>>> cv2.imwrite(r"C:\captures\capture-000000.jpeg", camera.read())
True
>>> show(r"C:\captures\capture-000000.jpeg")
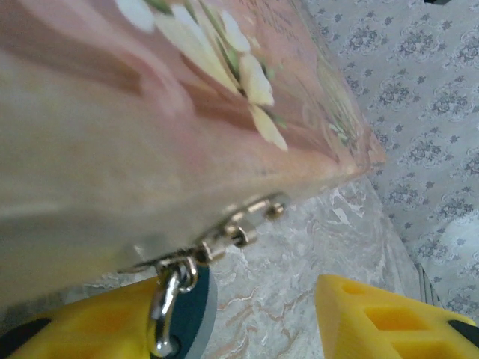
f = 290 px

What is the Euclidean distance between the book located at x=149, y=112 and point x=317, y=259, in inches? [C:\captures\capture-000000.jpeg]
8.5 inches

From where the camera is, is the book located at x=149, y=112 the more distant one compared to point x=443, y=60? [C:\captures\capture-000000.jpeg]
nope

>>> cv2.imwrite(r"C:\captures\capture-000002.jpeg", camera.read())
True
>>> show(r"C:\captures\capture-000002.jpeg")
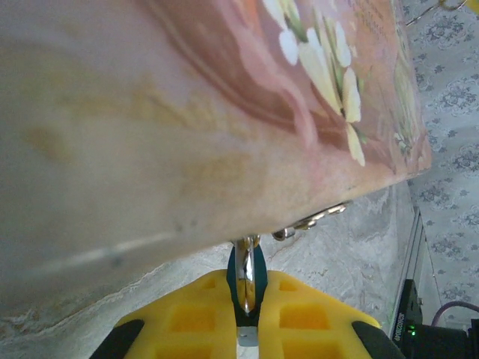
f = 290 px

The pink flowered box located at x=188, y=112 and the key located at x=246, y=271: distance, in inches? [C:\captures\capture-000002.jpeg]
1.7 inches

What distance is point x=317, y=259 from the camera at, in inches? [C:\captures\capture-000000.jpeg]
9.3 inches

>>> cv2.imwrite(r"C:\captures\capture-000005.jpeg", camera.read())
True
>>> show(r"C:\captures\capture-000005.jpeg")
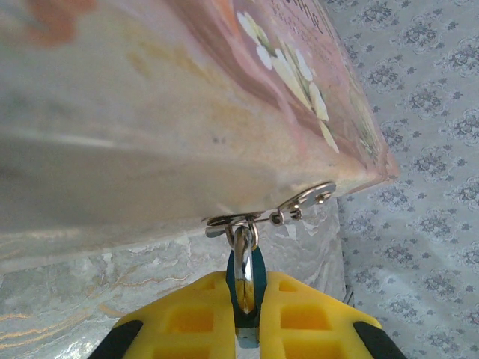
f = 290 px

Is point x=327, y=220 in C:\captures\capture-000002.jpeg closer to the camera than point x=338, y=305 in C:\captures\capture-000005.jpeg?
nope

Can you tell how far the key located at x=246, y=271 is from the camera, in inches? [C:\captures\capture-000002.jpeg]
2.9 inches

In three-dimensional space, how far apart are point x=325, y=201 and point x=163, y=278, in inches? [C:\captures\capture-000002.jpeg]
2.9 inches

